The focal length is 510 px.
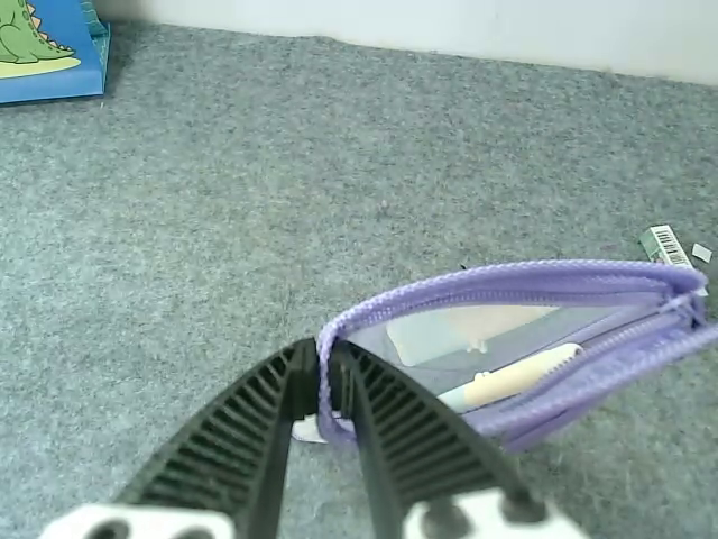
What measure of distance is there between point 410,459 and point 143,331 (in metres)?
0.295

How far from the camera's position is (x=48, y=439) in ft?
1.000

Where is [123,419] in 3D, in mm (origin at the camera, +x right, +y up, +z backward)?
(-138, -94, -312)

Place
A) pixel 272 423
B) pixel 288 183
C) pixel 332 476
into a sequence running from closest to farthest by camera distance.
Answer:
pixel 272 423 < pixel 332 476 < pixel 288 183

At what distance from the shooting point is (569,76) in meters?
0.472

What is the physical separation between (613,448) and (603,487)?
0.94 inches

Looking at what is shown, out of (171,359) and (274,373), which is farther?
(171,359)

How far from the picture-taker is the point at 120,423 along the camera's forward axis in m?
0.311

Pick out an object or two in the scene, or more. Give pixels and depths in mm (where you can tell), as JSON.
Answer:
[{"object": "pouch", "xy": [511, 277], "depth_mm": 152}, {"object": "pale pen", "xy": [511, 381]}]

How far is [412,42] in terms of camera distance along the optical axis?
51.2 cm

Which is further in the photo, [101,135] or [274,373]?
[101,135]

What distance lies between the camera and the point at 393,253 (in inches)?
14.97

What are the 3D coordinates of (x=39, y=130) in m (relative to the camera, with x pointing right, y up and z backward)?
(-0.253, 0.110, -0.418)

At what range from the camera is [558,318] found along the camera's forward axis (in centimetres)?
16.1

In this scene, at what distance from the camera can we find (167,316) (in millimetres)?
348

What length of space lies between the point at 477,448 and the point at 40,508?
0.971ft

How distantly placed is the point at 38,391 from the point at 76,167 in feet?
0.584

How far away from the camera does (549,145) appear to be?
43.8cm
